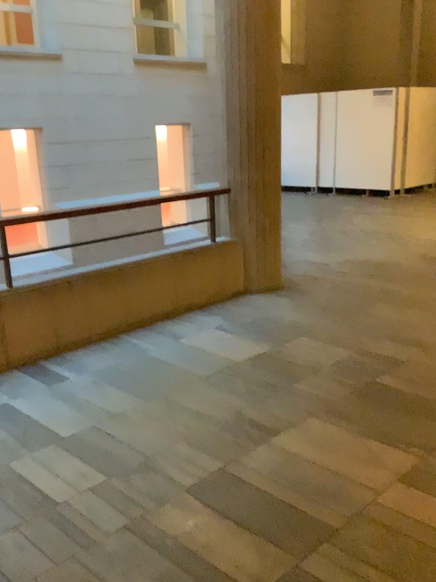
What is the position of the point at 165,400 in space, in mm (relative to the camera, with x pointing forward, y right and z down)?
(3316, -292, 602)

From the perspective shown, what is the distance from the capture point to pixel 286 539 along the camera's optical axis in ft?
7.14

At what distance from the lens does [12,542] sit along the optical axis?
220 centimetres

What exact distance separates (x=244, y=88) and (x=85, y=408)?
3.03 m

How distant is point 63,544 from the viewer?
2.17m

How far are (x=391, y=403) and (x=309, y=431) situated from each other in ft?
1.84

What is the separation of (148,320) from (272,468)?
85.6 inches

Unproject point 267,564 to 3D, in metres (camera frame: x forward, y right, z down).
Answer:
(2.05, 0.17, 0.93)

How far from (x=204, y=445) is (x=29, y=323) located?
1.66m

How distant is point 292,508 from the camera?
2.34 meters

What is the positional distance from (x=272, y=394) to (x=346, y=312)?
1589mm

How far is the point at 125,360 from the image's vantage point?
3.87 metres

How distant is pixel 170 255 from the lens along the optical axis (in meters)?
4.77

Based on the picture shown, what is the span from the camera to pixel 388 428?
9.65 feet

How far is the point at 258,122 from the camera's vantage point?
195 inches

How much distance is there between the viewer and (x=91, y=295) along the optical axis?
423 centimetres

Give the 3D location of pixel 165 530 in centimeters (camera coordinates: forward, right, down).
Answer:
(224, -20, 89)

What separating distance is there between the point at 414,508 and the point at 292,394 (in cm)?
110
